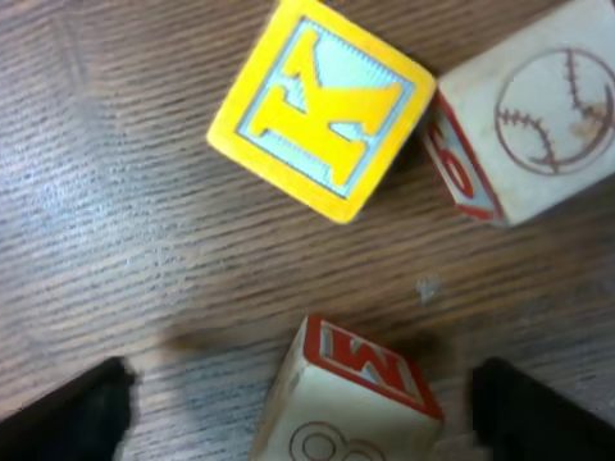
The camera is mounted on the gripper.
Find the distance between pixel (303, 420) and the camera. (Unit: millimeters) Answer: around 76 mm
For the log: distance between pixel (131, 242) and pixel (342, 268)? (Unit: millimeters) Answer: around 54 mm
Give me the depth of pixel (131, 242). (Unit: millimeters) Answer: around 105 mm
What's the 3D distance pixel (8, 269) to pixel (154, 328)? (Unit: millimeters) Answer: around 41 mm
